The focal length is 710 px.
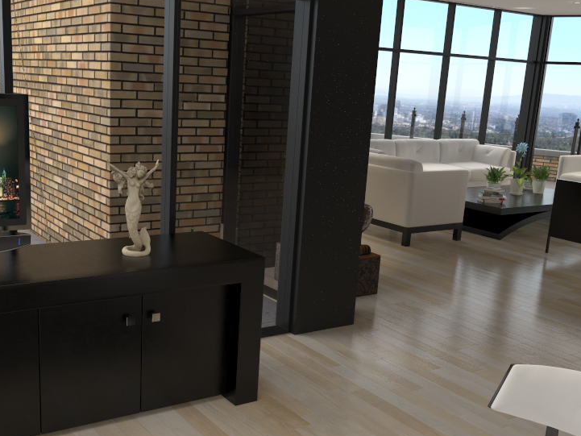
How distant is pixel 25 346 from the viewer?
9.28ft

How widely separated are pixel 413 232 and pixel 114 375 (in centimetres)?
465

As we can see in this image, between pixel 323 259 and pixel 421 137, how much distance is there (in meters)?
6.48

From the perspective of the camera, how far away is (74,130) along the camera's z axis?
350 cm

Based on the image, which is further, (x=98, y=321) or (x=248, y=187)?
(x=248, y=187)

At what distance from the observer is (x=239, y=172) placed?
4.12 metres

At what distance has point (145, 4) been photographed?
3.61 meters

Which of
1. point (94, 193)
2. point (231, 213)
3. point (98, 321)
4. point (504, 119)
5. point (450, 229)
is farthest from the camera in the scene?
point (504, 119)

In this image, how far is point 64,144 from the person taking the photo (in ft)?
11.4

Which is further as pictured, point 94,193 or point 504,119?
point 504,119

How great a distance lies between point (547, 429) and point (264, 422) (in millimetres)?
1320

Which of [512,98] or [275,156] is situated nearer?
[275,156]

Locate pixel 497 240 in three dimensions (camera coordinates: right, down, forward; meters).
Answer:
(2.22, 0.25, 7.81)

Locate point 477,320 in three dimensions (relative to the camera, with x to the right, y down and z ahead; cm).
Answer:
(130, 72, 502)

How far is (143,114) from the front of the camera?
3.70 m

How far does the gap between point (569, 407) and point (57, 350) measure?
1971mm

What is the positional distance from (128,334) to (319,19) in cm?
212

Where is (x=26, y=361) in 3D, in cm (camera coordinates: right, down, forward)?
(-109, 59, 285)

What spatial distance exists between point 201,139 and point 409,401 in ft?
5.85

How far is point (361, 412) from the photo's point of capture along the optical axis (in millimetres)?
3464

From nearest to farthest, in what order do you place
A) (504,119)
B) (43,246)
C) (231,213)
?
1. (43,246)
2. (231,213)
3. (504,119)

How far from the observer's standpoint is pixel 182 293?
3227mm

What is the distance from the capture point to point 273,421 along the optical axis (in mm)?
3300
